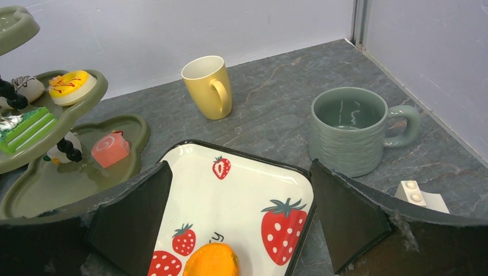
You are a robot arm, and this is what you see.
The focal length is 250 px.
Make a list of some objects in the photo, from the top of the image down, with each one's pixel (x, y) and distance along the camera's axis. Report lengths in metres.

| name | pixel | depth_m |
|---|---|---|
| yellow mug | [206, 79] | 0.412 |
| white donut | [32, 88] | 0.381 |
| yellow round cake | [68, 89] | 0.364 |
| green tiered tray | [67, 117] | 0.340 |
| green ceramic mug | [347, 129] | 0.357 |
| green cake slice | [16, 133] | 0.307 |
| pink cake roll | [111, 149] | 0.447 |
| strawberry print plate | [263, 209] | 0.328 |
| orange round pastry | [214, 259] | 0.274 |

